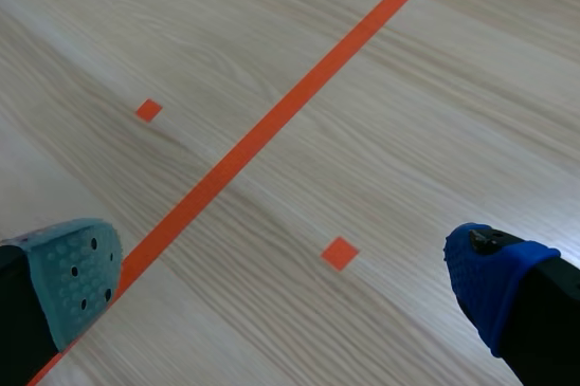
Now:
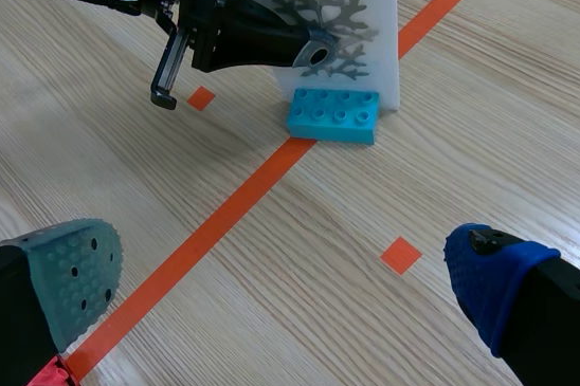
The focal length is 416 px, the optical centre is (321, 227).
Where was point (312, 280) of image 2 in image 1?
[258, 280]
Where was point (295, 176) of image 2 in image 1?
[240, 182]
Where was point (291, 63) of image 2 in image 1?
moved
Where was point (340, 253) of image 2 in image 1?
[283, 253]
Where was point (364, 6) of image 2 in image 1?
moved
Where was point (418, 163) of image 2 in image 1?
[355, 167]
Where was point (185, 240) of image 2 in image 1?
[135, 248]
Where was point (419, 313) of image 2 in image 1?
[357, 306]
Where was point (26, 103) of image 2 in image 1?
out of view
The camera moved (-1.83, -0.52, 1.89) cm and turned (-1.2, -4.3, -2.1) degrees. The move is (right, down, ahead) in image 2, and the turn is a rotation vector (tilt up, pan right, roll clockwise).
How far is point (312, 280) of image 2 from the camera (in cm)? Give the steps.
Match in image 1: (258, 280)
Lens distortion: small
Without the rotation = (258, 280) rotated by (1.2, 4.3, 2.1) degrees = (288, 269)
Parallax in x = 288 − 312 = -24 px
Pixels from centre = 288 − 321 = -33 px
Depth = (focal length × move right − pixels from centre × move ahead) / parallax = (416 × (-1.83) − (-33) × 1.89) / (-24) = (-761.28 − (-62.37)) / (-24) = -698.91 / (-24) = 29.1 cm
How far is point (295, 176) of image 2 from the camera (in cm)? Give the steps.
Match in image 1: (240, 182)
Lens distortion: small
Without the rotation = (240, 182) rotated by (1.2, 4.3, 2.1) degrees = (274, 171)
Parallax in x = 274 − 295 = -21 px
Pixels from centre = 274 − 321 = -47 px
Depth = (focal length × move right − pixels from centre × move ahead) / parallax = (416 × (-1.83) − (-47) × 1.89) / (-21) = (-761.28 − (-88.83)) / (-21) = -672.45 / (-21) = 32.0 cm
